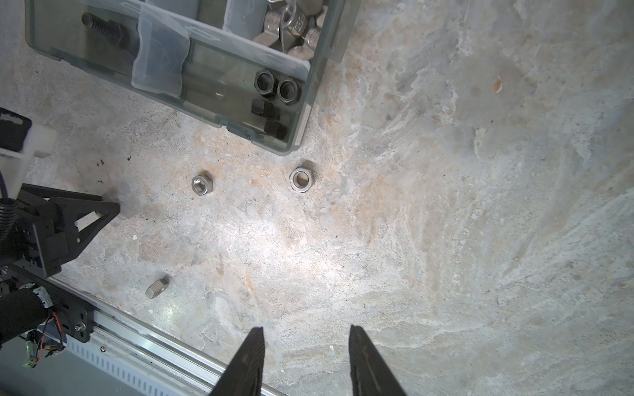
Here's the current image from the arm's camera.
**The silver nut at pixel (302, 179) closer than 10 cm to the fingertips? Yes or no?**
no

